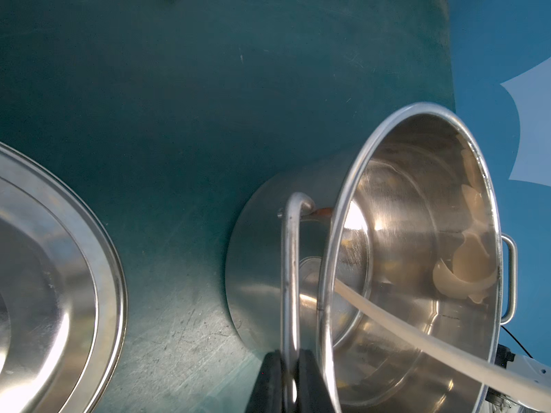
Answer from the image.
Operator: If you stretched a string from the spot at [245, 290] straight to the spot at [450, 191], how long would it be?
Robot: Roughly 0.236 metres
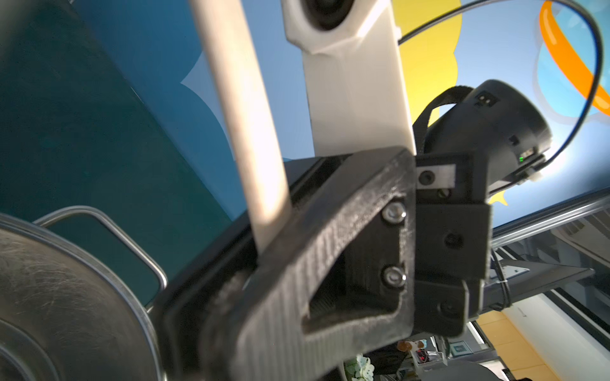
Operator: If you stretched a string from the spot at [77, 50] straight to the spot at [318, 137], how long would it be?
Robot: Roughly 0.547 metres
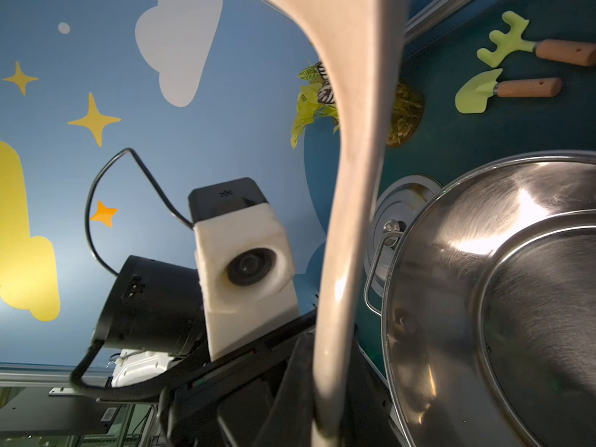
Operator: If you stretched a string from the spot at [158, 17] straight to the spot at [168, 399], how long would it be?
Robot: Roughly 0.745 metres
